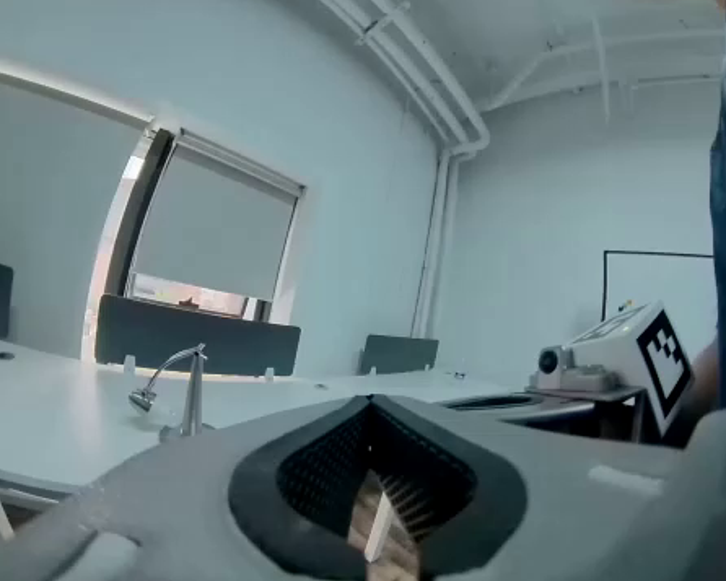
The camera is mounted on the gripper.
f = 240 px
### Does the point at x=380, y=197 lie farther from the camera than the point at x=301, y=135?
yes

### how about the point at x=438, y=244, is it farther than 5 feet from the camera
yes

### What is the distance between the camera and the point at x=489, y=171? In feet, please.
6.3

